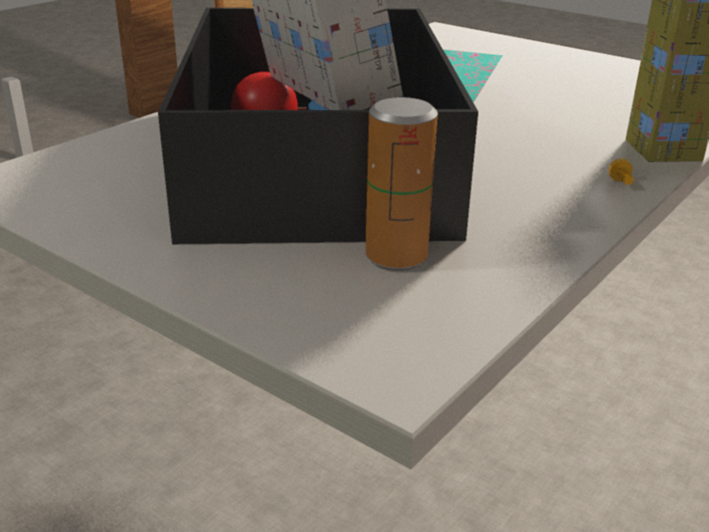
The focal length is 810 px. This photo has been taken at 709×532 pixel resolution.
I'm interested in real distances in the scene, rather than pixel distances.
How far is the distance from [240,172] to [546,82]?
2.021ft

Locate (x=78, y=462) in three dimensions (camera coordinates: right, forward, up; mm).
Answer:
(-576, 1692, -409)

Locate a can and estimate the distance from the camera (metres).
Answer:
[400,182], 0.633 metres

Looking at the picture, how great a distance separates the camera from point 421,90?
0.954 metres

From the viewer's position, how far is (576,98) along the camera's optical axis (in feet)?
3.550

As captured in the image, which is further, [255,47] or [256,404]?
[256,404]

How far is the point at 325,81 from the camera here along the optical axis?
703mm

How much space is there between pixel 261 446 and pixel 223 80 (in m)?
0.954

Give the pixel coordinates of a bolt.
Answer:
(621, 171)

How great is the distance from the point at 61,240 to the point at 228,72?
386mm

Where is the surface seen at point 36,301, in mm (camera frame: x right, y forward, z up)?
(-873, 2228, -96)

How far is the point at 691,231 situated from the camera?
2658mm

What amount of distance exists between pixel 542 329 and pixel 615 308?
171.3cm

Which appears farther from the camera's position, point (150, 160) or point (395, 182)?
point (150, 160)

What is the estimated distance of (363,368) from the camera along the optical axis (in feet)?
1.837

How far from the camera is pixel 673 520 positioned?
1.580 meters

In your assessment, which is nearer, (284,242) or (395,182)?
(395,182)

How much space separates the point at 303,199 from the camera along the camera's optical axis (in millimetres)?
696

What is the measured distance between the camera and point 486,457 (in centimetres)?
172.3
